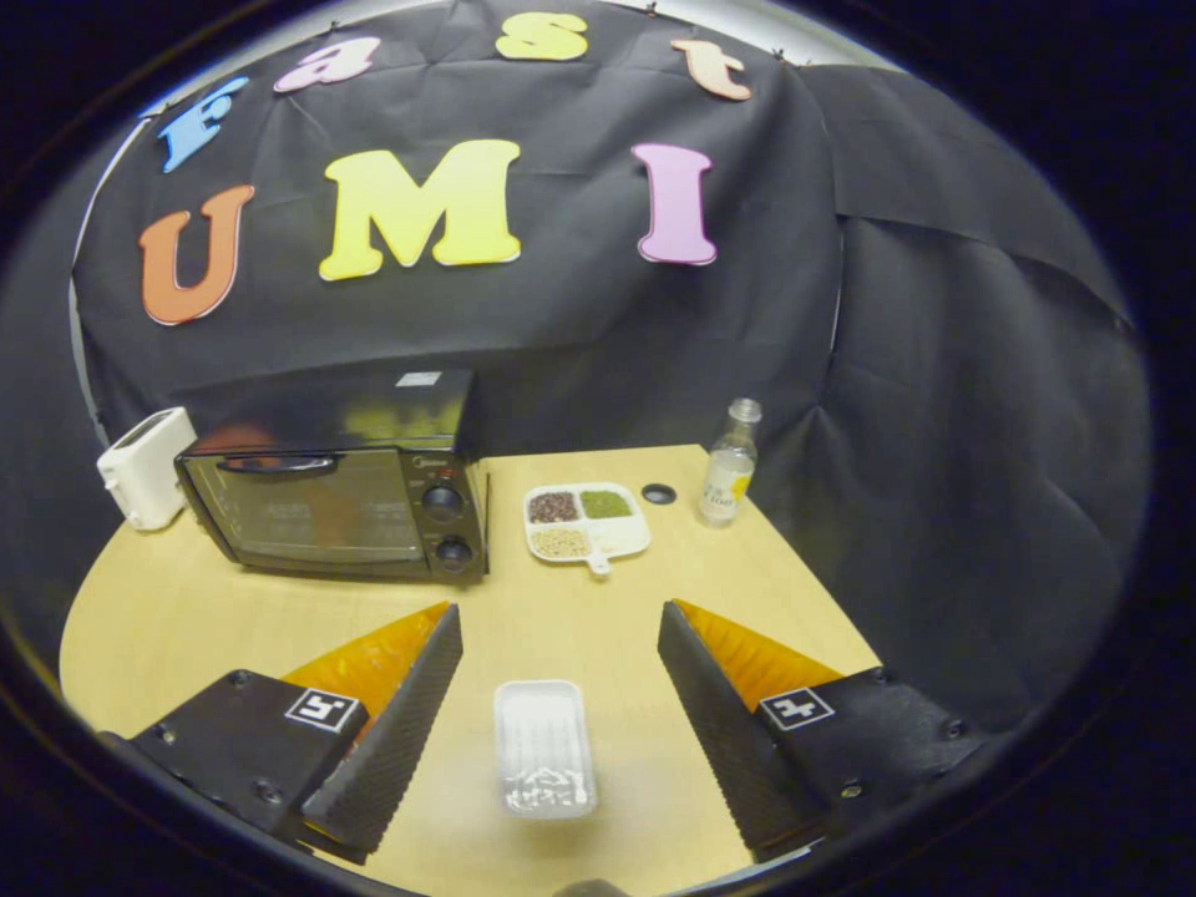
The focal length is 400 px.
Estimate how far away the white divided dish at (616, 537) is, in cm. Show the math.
Real span ≈ 16.1 cm
Edges: (525, 528), (648, 528)
Apparent span = 648 − 525 = 123 px
Distance from the camera = focal length × real span ÷ apparent span = 400 × 16.1 ÷ 123 = 52.4 cm
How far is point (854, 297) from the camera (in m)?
0.65
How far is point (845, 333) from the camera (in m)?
0.71
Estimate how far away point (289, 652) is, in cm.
29.0
